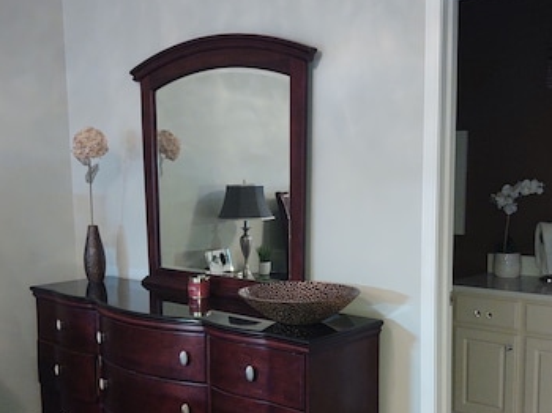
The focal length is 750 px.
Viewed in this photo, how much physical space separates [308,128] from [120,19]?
140cm

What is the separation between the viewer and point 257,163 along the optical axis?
332 centimetres

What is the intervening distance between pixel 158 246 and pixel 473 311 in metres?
1.70

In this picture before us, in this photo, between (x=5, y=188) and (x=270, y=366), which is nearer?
(x=270, y=366)

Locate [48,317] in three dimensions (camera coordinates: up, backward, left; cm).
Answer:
(-56, -376, 115)

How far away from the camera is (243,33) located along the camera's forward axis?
11.0 ft

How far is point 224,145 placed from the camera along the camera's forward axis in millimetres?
3471

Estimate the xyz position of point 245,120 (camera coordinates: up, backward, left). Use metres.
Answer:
(0.38, -3.37, 0.14)

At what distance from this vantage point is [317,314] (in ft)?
9.15

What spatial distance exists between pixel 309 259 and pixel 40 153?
1824 millimetres

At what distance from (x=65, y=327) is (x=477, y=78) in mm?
2751

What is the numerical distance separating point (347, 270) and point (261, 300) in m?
0.45

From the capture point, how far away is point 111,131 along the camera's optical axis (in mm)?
4104

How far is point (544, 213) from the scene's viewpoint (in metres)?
4.25

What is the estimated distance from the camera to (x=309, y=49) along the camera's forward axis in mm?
3104

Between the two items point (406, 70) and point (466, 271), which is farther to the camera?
point (466, 271)

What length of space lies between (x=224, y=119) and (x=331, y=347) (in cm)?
127

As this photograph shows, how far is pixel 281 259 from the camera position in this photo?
3.24 m

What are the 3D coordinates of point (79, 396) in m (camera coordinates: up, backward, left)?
(-0.92, -3.59, 0.96)

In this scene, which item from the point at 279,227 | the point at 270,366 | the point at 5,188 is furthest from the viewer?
the point at 5,188

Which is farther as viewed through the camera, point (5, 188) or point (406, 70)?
point (5, 188)

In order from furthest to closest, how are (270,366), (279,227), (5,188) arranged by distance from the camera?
(5,188) > (279,227) > (270,366)

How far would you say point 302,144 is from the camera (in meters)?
3.14
